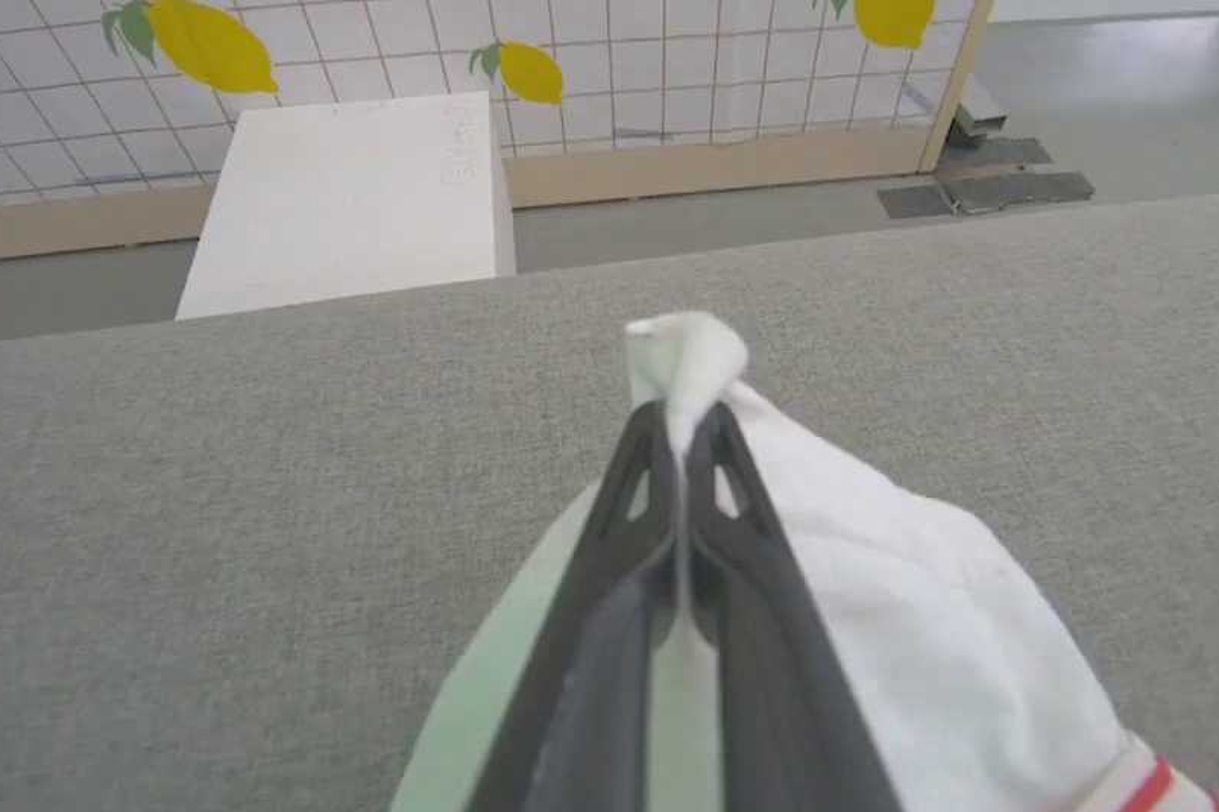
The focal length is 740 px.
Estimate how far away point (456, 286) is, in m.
0.26
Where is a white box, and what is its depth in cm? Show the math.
Location: (359, 208)
Edge pixels: (208, 215), (502, 175)
Size in the image = √((502 - 208)² + (215 - 175)²) = 297 px
Physical size ≈ 23.3 cm
Depth = focal length × physical size / size in the image = 740 × 23.3 / 297 = 58.1 cm
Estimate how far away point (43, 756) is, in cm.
14.7
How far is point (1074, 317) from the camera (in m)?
0.23
